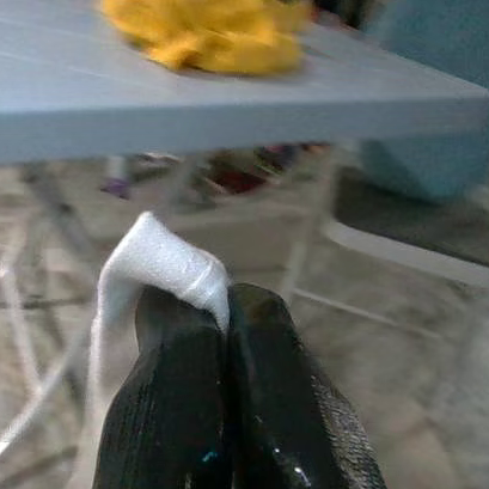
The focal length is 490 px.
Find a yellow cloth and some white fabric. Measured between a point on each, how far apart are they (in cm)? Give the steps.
Yellow cloth: pixel (209, 31), depth ~ 42.1 cm
White fabric: pixel (151, 256), depth ~ 8.6 cm
Difference in the image plane ~ 21.5 cm
Depth difference = 42.1 - 8.6 = 33.5 cm
Straight-line distance = sqrt(difference in the image plane**2 + depth difference**2) = sqrt(21.5**2 + 33.5**2) = 39.8 cm
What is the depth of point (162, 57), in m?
0.43
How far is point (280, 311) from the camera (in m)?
0.08
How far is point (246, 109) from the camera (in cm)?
39.0
